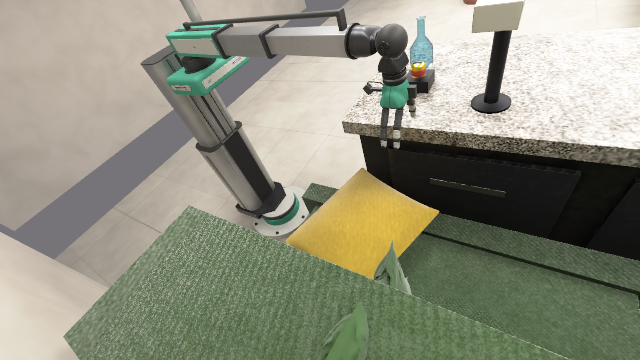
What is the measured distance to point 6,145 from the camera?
288.6cm

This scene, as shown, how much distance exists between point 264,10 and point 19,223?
4970 millimetres

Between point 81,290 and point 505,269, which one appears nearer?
point 505,269

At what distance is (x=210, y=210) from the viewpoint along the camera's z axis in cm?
240.2

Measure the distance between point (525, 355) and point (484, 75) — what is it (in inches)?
39.46

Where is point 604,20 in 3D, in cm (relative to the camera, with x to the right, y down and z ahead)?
(284.6, -159.6, 275.6)

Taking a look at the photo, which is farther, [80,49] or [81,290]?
[80,49]

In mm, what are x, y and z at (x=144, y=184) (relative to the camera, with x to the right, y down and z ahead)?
(-1905, 49, 2989)

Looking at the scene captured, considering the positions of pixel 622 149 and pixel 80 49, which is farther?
pixel 80 49

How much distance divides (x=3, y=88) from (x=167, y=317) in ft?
12.563

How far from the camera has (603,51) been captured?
974mm

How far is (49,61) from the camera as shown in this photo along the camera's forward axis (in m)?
3.032

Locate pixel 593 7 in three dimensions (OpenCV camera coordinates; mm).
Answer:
(2958, -1866, 2979)

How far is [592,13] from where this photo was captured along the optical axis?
9.525 ft

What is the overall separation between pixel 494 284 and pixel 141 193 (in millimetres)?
3154

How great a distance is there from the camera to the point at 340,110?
2940 millimetres

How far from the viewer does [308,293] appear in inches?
21.38

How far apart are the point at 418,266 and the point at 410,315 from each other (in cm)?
54.8

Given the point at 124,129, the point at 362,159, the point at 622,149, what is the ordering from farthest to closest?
the point at 124,129, the point at 362,159, the point at 622,149

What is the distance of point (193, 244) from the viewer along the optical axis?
0.719 m

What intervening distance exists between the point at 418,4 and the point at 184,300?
535.0 cm

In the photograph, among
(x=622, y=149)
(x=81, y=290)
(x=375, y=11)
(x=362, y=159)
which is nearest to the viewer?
(x=622, y=149)

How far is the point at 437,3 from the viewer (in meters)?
4.303
